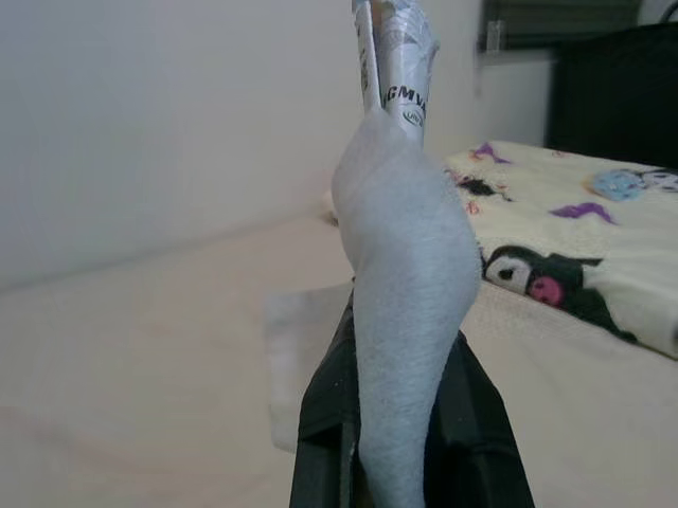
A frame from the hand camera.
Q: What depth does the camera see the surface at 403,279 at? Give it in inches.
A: 3 in.
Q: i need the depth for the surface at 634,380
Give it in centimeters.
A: 43 cm.
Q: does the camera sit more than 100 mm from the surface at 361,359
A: No.
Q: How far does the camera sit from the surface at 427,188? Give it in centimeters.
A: 8 cm.
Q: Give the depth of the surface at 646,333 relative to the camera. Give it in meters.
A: 0.47 m.
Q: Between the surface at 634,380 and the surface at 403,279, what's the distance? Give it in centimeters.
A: 48 cm.
